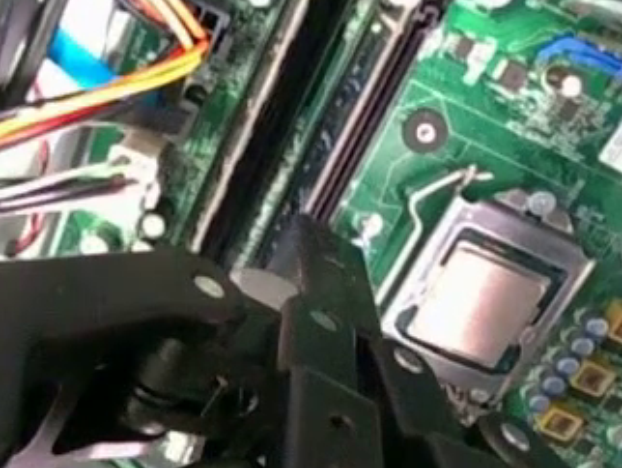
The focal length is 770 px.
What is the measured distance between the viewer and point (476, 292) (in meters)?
0.222

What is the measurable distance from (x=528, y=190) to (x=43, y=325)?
0.514 ft

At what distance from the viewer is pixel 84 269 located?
0.105 metres

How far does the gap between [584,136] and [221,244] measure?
0.102 meters

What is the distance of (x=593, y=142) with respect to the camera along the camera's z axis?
21.3 cm

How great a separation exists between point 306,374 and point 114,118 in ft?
0.286

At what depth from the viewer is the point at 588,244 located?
0.224 metres

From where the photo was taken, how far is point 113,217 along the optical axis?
0.623ft

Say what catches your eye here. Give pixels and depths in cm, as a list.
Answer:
- board (433,180): 21.3 cm

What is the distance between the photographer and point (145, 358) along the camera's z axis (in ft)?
0.353

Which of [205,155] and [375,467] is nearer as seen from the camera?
[375,467]

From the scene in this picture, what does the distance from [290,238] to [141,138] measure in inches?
2.16

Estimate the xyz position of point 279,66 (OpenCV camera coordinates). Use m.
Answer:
(-0.008, -0.039, 0.183)

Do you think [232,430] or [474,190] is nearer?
[232,430]

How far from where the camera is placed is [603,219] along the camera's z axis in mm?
221

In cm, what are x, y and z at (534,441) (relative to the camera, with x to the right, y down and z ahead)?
(3.7, 3.5, 12.7)

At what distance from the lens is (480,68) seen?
0.671ft

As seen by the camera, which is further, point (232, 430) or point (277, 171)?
point (277, 171)
